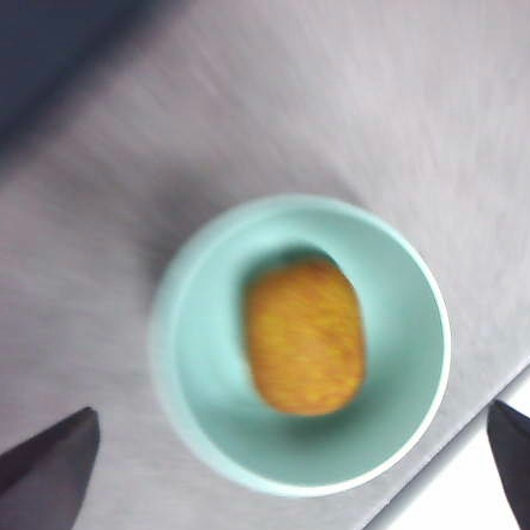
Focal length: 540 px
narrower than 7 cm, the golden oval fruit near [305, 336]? Yep.
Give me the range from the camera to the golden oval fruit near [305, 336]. ~22.9 cm.
